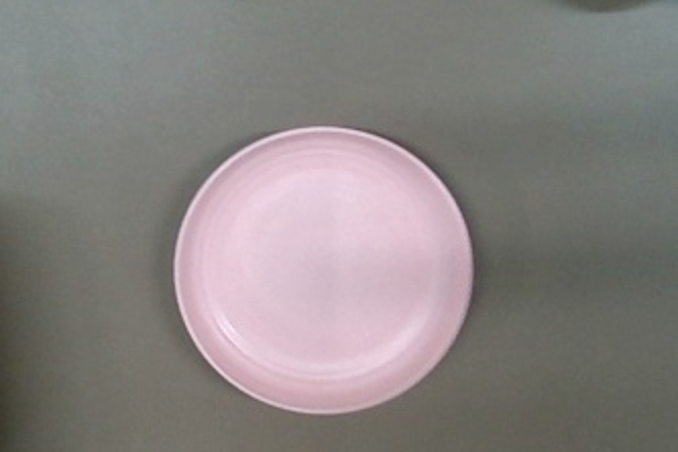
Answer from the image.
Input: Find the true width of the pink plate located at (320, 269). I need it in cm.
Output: ~20.5 cm.
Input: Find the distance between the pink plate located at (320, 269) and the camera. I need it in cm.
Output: ~55.4 cm.
